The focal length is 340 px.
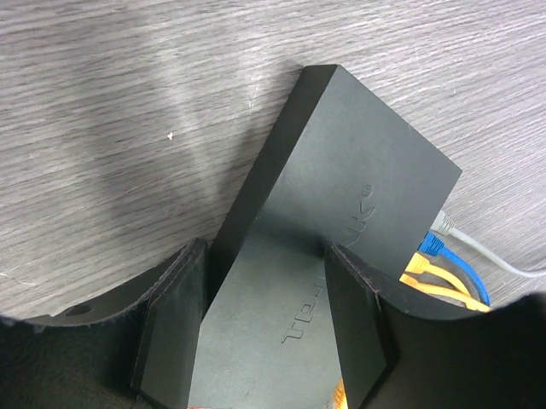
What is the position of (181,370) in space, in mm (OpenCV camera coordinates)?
(-29, 52, 105)

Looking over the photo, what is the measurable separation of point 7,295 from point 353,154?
0.478 feet

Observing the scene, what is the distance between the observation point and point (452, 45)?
0.582 ft

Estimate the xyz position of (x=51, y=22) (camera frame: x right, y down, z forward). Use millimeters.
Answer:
(-70, -58, 105)

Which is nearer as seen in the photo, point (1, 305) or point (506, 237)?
point (1, 305)

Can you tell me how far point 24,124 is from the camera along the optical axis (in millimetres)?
110

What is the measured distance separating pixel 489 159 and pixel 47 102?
0.248 m

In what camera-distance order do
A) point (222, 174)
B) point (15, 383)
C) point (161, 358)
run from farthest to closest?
point (222, 174) > point (161, 358) > point (15, 383)

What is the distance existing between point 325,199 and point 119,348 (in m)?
0.099

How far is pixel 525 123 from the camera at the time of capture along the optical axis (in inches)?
8.96

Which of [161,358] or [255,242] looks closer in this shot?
[161,358]

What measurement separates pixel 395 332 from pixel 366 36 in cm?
13.7

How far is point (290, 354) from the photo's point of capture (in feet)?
0.536

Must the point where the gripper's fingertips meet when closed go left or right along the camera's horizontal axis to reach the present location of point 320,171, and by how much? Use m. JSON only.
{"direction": "right", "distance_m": 0.022}

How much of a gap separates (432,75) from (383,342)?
157mm

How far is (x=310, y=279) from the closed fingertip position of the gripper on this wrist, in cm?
2.5

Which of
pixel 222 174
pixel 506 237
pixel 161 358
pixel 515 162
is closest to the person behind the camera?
pixel 161 358

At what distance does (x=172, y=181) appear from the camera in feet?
0.451

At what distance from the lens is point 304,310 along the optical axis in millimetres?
157

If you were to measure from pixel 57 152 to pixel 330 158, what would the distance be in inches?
3.99

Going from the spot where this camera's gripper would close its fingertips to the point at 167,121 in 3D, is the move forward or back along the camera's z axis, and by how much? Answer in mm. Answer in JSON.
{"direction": "back", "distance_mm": 20}

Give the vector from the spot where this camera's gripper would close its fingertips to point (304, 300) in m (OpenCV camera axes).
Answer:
(0.018, 0.025, 0.006)

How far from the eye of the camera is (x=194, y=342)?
0.404 feet

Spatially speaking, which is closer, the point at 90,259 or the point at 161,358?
the point at 161,358

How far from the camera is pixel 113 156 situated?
0.125 metres

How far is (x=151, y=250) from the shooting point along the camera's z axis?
0.143 metres

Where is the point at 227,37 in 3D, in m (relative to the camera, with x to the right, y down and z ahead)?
(-0.018, -0.065, 0.128)
